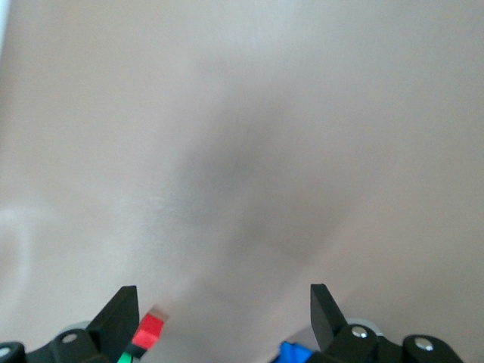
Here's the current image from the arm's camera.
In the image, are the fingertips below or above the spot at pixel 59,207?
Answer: Below.
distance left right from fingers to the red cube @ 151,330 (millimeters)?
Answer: Left 147 millimetres.
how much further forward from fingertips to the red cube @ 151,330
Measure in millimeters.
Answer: 320 millimetres.
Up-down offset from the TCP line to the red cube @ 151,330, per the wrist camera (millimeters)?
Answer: Down 237 millimetres.
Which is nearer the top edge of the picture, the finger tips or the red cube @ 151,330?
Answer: The finger tips.
